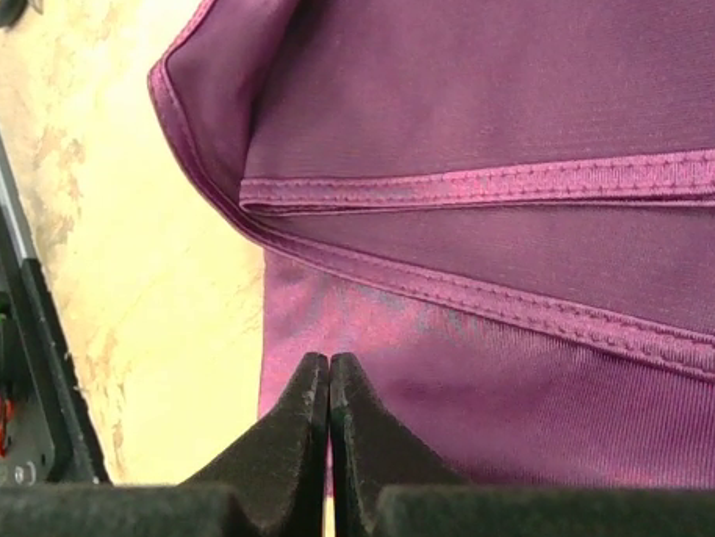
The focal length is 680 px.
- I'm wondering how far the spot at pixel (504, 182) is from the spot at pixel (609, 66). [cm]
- 3.0 cm or so.
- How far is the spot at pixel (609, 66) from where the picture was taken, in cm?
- I'd estimate 13.2 cm.
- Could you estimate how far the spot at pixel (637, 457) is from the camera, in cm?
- About 12.3 cm.
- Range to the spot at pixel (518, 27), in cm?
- Looks like 14.6 cm.
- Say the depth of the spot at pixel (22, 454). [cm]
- The camera is 35.8 cm from the spot at pixel (22, 454).
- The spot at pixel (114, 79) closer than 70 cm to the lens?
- Yes.
